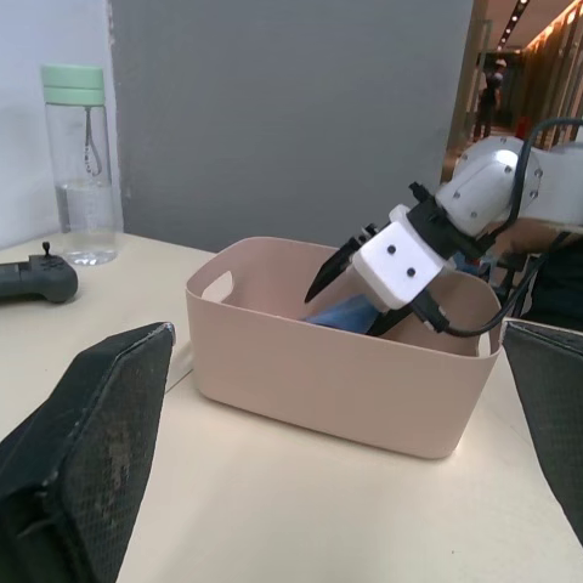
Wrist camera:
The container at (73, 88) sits 21.8 inches from the camera.
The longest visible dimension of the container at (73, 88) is 9.4 inches.
